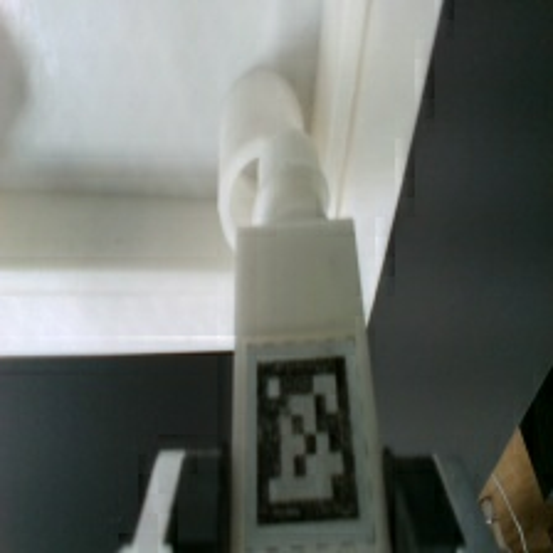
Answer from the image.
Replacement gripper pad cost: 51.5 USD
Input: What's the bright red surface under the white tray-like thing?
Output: It's dark grey, not red.
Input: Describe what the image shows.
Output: A pale bar with a black-and-white square-patterned marker on it extends toward a white cylindrical piece in the corner of a white tray-like object, over a dark surface.
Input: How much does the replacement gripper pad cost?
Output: The replacement gripper pad costs 51.5 USD.
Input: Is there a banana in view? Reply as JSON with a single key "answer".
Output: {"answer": "no"}
Input: How far back from the lens is the point at <302, 346> in cm? Digits only.
Output: 7.9
Input: distance camera the spot at <70, 453>
Give it in cm. Digits only.
Output: 23.6
